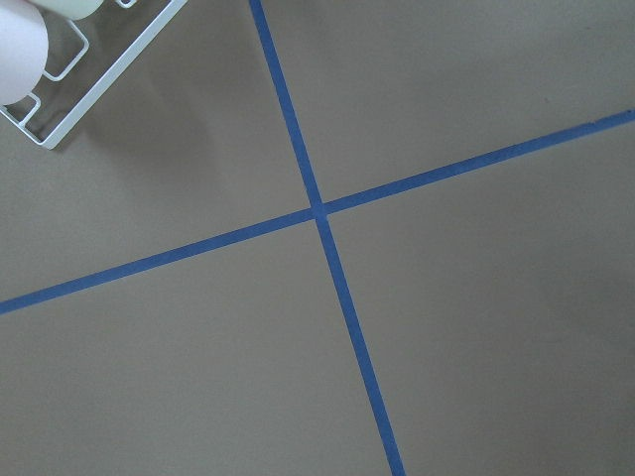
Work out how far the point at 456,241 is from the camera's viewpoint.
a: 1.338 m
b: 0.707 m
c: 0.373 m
c
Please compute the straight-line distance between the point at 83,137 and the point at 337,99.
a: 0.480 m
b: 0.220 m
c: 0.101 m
b
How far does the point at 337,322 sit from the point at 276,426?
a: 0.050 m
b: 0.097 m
b
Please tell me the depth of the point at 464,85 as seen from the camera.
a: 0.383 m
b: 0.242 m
a
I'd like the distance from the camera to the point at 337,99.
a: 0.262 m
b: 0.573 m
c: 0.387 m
c
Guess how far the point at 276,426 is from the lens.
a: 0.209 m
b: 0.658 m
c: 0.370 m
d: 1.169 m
c
